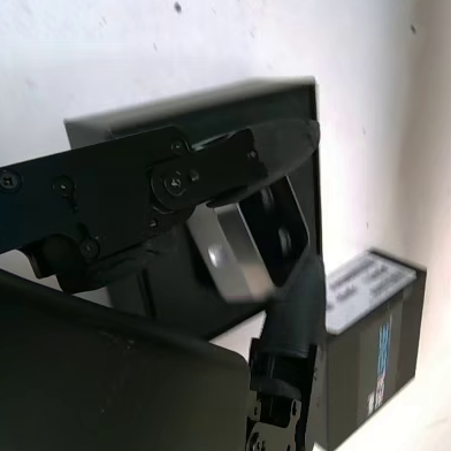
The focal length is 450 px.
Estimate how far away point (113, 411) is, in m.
0.07
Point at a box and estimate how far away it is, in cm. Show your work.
Pixel: (375, 292)
Edges: (364, 423), (378, 252)
Size in the image = sqrt((378 - 364)^2 + (423 - 252)^2) = 172 px
Actual size: about 9.5 cm
Distance = focal length * actual size / size in the image = 450 * 9.5 / 172 = 24.9 cm
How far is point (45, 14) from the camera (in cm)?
13.6
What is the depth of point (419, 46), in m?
0.24
